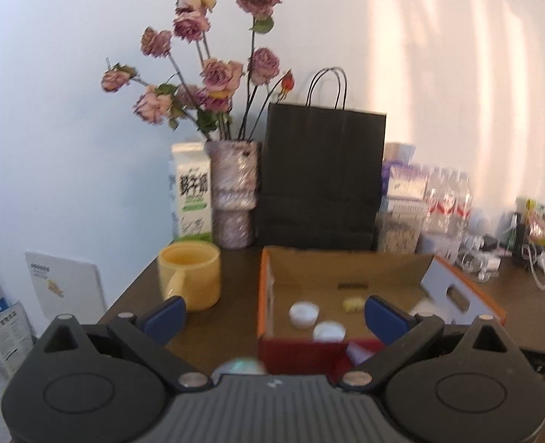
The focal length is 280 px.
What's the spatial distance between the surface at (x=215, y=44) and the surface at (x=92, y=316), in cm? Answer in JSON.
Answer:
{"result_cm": 102.1}
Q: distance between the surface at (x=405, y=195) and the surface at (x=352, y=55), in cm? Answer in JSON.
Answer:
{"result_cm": 37.8}
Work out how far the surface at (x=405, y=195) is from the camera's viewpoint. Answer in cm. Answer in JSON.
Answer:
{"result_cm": 55.7}
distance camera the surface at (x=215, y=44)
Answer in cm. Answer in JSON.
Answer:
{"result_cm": 60.7}
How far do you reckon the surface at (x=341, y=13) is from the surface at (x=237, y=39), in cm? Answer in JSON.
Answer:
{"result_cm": 28.0}
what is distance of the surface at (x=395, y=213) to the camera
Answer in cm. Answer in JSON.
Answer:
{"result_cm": 57.1}
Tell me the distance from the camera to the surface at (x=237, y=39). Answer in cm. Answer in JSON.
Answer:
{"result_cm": 60.2}
